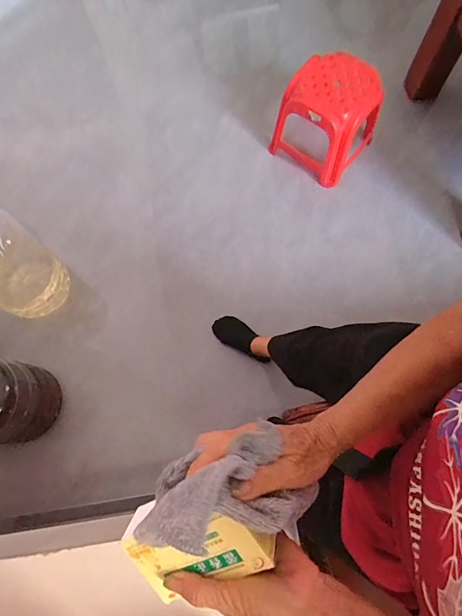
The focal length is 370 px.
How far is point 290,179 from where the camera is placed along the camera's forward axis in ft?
4.31

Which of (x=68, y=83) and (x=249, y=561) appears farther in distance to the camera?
(x=68, y=83)

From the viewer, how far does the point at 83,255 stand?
131.4cm

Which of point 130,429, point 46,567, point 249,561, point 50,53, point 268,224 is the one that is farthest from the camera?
point 50,53

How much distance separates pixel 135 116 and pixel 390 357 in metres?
1.35

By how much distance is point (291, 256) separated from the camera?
3.989ft

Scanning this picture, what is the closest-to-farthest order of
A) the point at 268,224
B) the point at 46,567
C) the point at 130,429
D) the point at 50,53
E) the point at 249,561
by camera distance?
the point at 249,561
the point at 46,567
the point at 130,429
the point at 268,224
the point at 50,53

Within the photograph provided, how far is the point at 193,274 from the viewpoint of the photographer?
116.3 centimetres

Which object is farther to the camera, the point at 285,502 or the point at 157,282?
the point at 157,282

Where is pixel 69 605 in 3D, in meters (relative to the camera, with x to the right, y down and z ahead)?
(-0.227, 0.416, 0.524)

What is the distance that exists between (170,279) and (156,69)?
0.86 meters

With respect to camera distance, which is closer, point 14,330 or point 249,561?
point 249,561

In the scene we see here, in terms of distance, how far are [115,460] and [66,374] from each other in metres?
0.31

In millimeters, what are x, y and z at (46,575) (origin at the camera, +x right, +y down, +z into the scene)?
(-263, 379, 532)

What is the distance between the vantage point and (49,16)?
4.788 ft

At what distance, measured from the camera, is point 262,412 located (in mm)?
1130

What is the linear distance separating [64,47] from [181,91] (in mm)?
544

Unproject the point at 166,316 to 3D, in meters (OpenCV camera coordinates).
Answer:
(-0.204, 0.027, 1.193)

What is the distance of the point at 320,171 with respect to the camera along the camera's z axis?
50.80 inches

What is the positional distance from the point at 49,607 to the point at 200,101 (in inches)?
55.25

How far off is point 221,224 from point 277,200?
26.6 cm

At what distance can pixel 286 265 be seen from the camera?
1.21 meters

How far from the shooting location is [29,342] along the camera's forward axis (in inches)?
47.09
